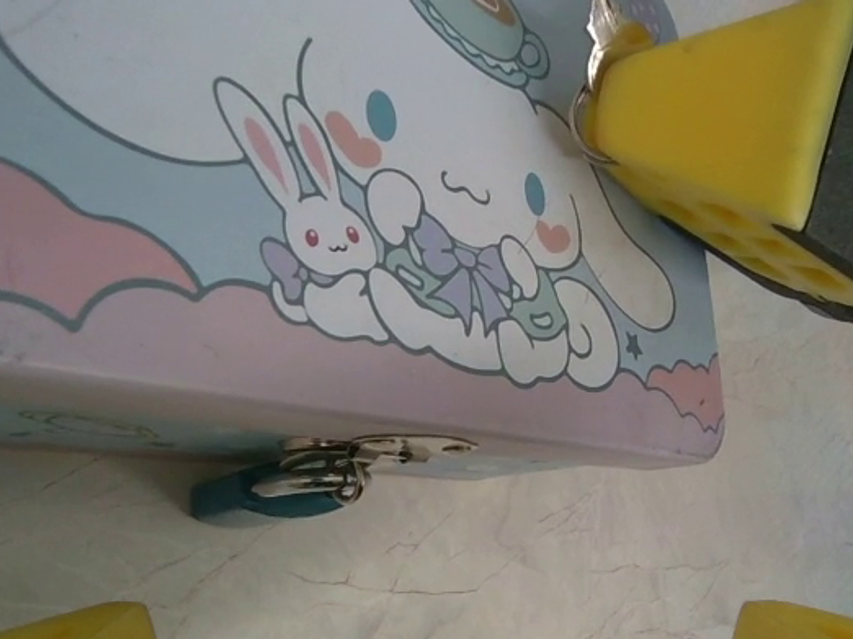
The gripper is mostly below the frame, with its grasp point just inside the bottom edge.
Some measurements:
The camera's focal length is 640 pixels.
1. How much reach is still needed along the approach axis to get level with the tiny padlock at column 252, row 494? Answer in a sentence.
Measured along the approach axis, the fingertips are short of the tiny padlock at column 252, row 494 by 0.035 m.
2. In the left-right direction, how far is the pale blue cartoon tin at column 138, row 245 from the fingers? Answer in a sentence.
The left/right displacement of the pale blue cartoon tin at column 138, row 245 relative to the tool tip is 0.032 m left.
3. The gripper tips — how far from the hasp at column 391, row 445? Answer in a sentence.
The distance separating the hasp at column 391, row 445 from the fingertips is 0.030 m.
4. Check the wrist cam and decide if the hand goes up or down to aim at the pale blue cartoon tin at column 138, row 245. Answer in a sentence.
To point straight at the pale blue cartoon tin at column 138, row 245, the robot's hand shifts in its camera picture up.
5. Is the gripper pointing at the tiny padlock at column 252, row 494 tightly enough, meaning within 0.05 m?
Yes.
